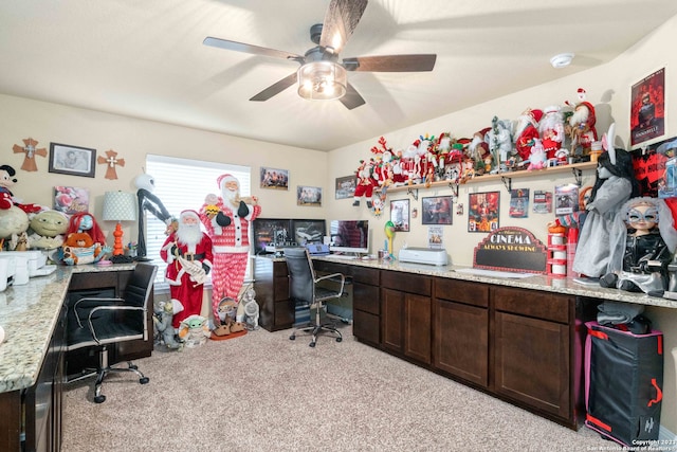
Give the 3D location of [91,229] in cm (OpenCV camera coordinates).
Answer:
(-222, 3, 299)

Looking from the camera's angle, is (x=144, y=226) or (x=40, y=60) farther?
(x=144, y=226)

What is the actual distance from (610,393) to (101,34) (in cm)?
353

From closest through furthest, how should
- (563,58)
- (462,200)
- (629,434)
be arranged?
(629,434), (563,58), (462,200)

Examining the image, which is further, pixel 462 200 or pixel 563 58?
pixel 462 200

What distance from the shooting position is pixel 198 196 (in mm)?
3803

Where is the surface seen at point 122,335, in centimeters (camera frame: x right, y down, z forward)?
(-149, 75, 229)

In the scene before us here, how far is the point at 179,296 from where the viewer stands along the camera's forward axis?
3336 mm

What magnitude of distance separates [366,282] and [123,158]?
2.73 metres

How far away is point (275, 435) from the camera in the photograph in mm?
1869

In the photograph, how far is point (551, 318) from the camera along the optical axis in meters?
1.99

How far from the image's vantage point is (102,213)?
10.5 feet

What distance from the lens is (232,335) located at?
3.50 m

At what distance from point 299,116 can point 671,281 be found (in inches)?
117

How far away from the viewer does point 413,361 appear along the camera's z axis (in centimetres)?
283

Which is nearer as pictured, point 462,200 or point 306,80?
point 306,80

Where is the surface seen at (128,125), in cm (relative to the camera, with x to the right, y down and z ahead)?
(-213, -102, 337)

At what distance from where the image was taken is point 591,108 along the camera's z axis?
87.7 inches

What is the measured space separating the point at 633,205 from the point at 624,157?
0.33 meters

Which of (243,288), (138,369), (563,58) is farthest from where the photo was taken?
(243,288)

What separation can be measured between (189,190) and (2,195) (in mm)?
1537

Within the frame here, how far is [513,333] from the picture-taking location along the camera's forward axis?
2.16m

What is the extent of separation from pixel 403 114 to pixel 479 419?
2594 mm
